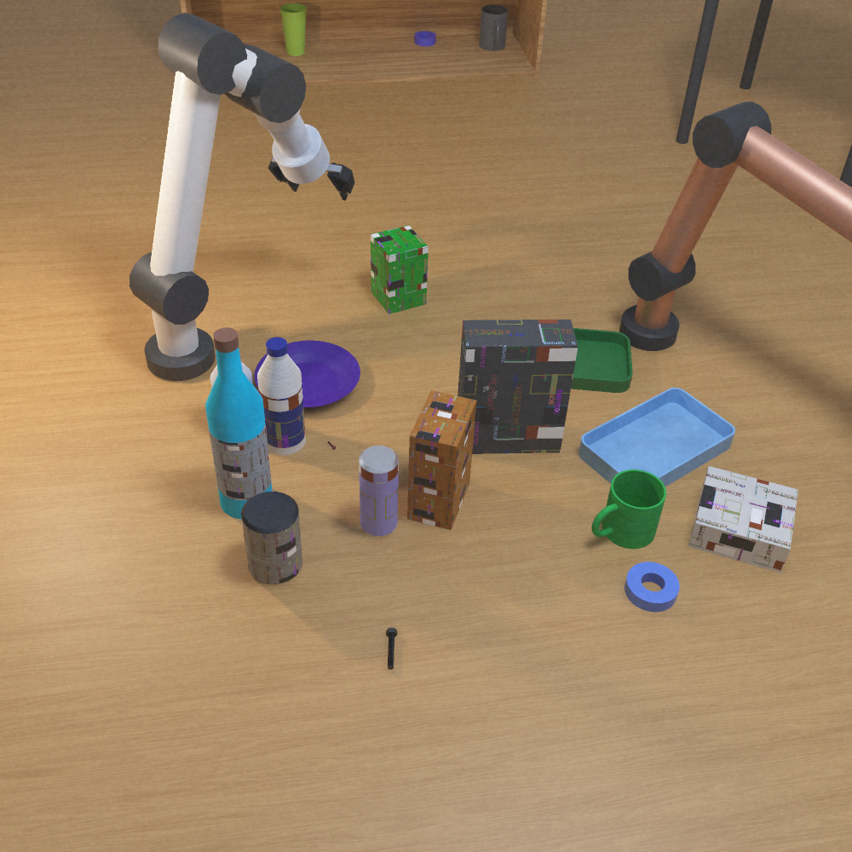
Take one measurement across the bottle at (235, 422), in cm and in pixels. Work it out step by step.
Real span ≈ 7.5 cm
Endpoints: (208, 426), (264, 418)
Span in pixels = √((264 - 208)² + (426 - 418)²) = 57 px
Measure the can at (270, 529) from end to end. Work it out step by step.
Real span ≈ 12.6 cm
Endpoints: (268, 491), (275, 584)
Span in pixels = √((275 - 268)² + (584 - 491)²) = 93 px
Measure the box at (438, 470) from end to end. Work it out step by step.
Real span ≈ 18.8 cm
Endpoints: (434, 524), (445, 394)
Span in pixels = √((445 - 434)² + (524 - 394)²) = 130 px
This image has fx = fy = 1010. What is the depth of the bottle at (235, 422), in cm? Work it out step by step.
Distance = focal length · real span / span in pixels = 1010 · 7.5 / 57 = 132.9 cm
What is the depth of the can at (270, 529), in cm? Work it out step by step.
Distance = focal length · real span / span in pixels = 1010 · 12.6 / 93 = 136.8 cm
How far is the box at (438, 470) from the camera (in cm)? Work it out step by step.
Distance = focal length · real span / span in pixels = 1010 · 18.8 / 130 = 146.1 cm
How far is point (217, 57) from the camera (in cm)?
139.3
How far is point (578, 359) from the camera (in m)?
1.731
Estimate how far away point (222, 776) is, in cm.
115.1
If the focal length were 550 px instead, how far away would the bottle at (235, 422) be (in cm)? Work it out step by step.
Distance = focal length · real span / span in pixels = 550 · 7.5 / 57 = 72.4 cm
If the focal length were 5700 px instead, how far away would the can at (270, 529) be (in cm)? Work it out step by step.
Distance = focal length · real span / span in pixels = 5700 · 12.6 / 93 = 772.3 cm
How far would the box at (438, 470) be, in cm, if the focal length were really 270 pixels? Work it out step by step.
Distance = focal length · real span / span in pixels = 270 · 18.8 / 130 = 39.0 cm
